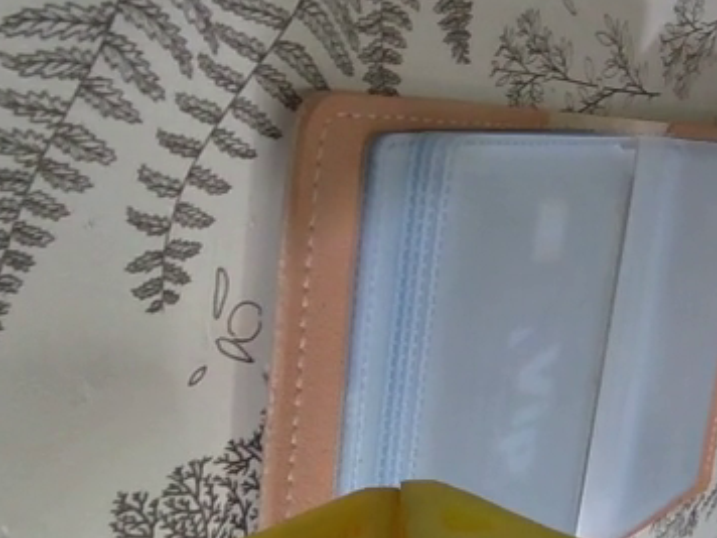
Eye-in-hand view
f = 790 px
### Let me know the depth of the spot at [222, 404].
11.3 cm.

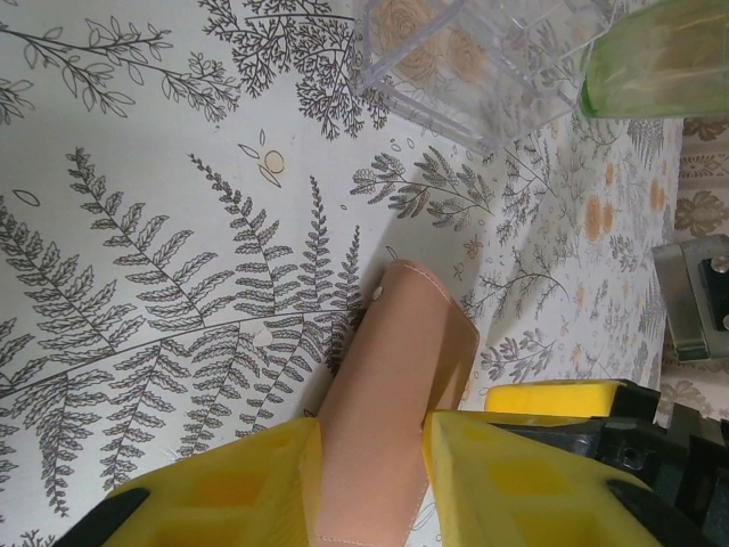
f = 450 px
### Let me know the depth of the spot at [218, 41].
12.8 cm.

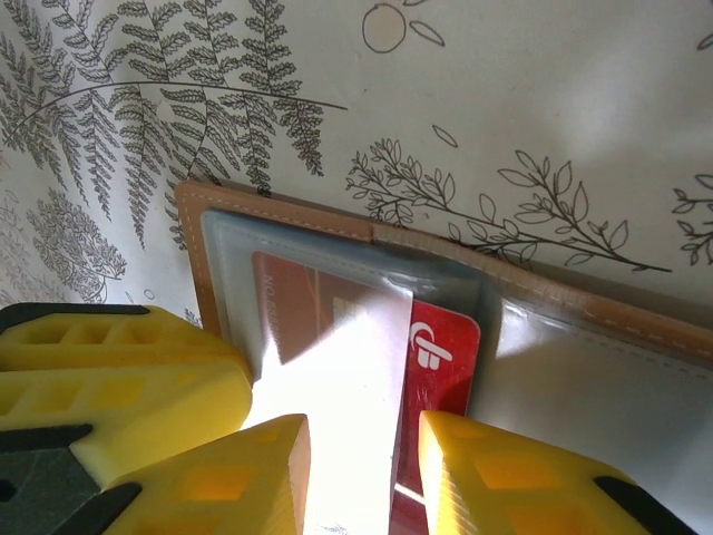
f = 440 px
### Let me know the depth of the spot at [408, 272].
8.2 cm.

